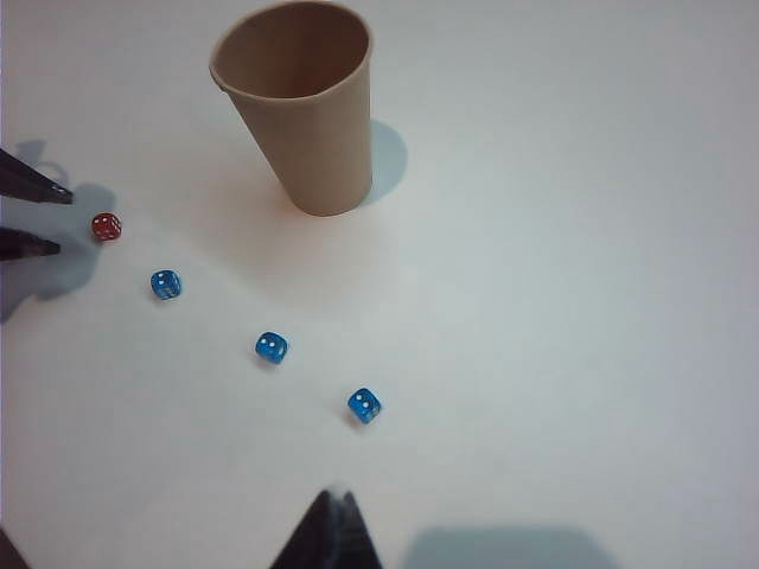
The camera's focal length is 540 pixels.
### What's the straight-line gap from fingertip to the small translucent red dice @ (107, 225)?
27.7 cm.

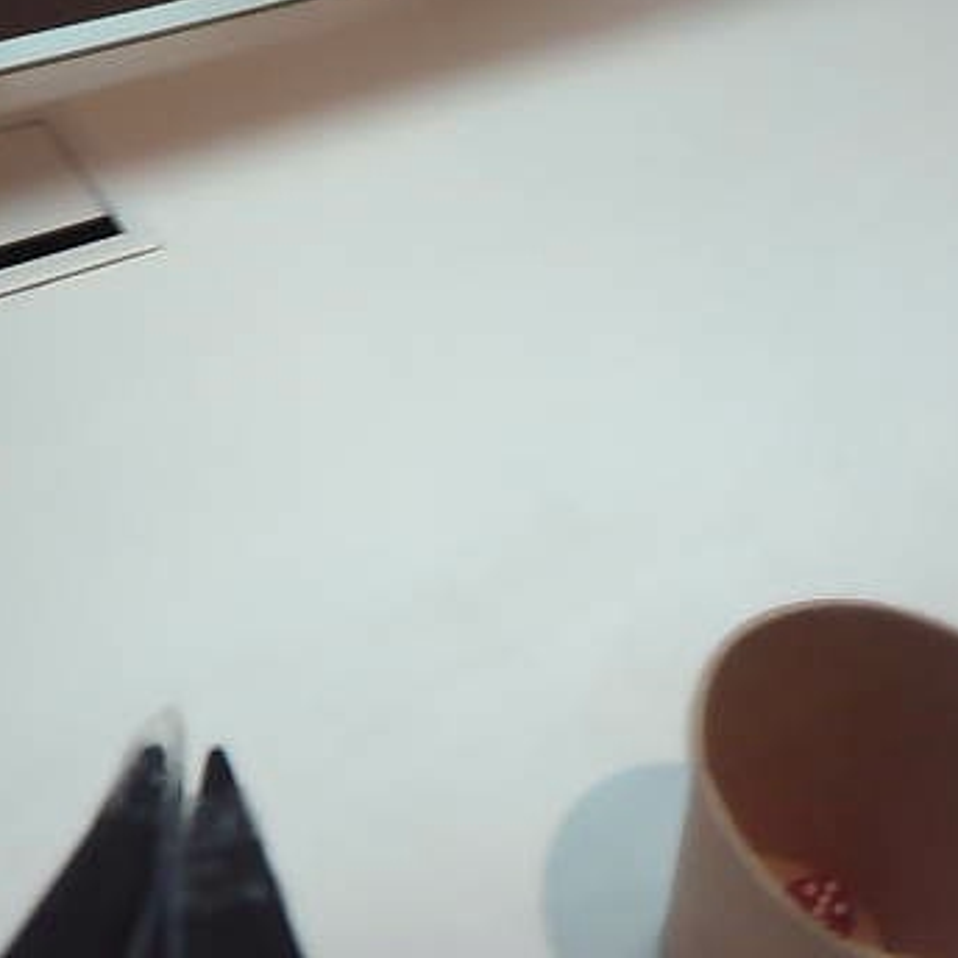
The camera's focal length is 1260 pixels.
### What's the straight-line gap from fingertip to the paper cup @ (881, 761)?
23.1 cm.

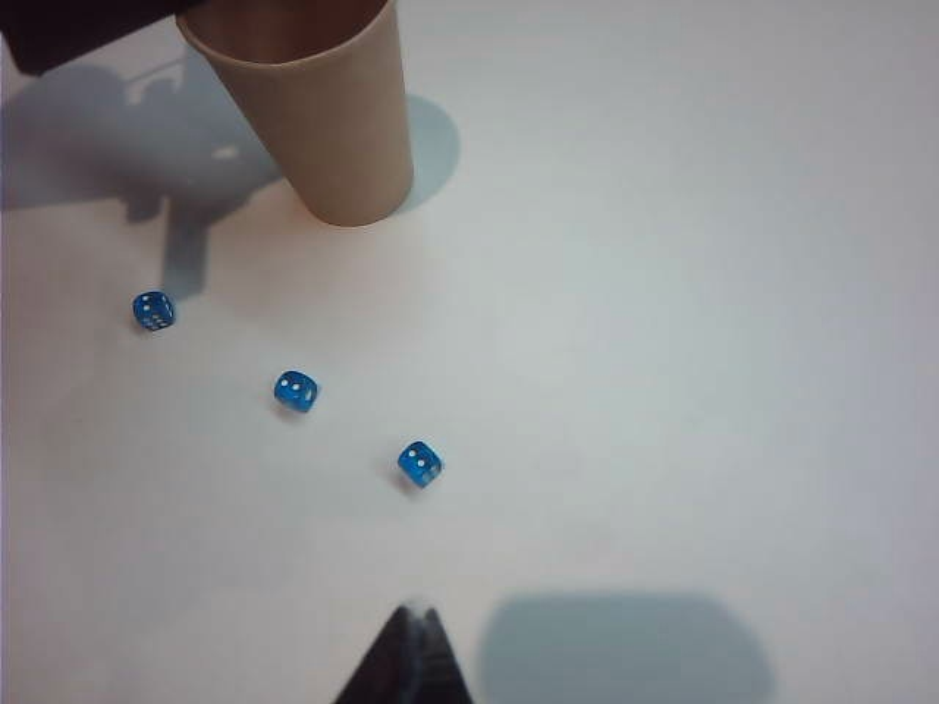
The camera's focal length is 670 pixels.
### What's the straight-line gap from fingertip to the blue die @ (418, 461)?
13.8 cm.

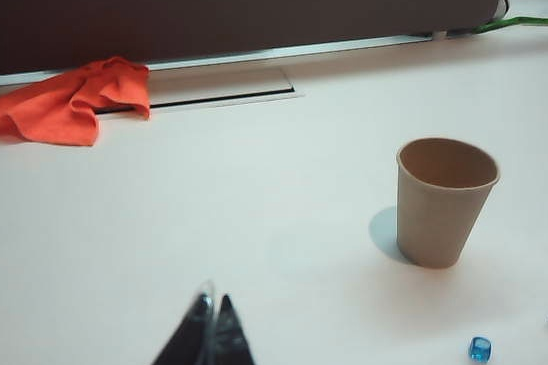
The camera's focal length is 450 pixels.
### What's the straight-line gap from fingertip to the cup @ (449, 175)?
34.7 cm.

